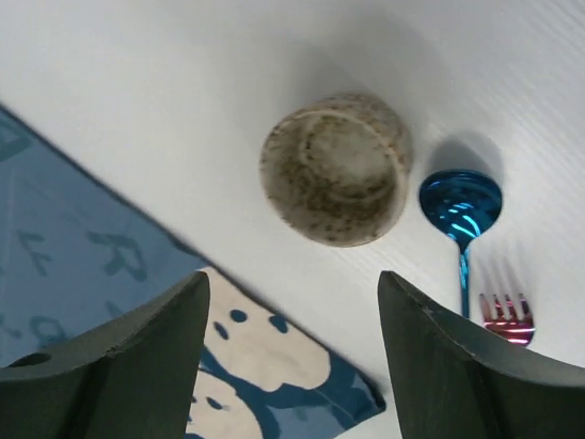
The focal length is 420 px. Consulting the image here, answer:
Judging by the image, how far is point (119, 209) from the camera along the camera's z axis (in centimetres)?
33.5

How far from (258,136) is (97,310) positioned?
0.290 metres

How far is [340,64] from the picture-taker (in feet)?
0.690

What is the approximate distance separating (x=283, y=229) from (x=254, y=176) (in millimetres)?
39

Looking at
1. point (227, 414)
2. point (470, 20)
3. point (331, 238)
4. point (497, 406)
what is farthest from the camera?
point (227, 414)

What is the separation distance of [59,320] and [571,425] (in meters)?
0.530

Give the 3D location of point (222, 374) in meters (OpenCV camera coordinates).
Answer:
(-0.065, 0.145, 0.392)

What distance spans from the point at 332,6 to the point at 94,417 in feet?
0.636

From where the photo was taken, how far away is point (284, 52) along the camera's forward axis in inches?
8.62

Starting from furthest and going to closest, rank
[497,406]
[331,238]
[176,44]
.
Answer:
[176,44], [331,238], [497,406]

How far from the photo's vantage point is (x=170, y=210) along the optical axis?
1.028ft

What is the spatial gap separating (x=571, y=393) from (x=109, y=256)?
38.2cm

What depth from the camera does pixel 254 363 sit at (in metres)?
0.364

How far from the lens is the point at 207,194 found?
0.952ft

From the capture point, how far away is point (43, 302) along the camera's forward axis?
47.1 cm

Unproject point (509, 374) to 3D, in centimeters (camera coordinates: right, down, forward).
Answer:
(3.3, 2.4, 6.2)

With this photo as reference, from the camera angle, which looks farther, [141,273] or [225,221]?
[141,273]

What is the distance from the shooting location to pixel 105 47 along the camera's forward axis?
0.264 meters

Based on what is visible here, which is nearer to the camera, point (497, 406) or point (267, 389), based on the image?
point (497, 406)

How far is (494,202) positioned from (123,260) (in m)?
0.301

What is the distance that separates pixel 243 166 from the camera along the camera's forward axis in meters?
0.265

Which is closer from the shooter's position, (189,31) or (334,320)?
(189,31)

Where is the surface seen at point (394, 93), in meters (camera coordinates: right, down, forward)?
(0.051, -0.063, 0.206)
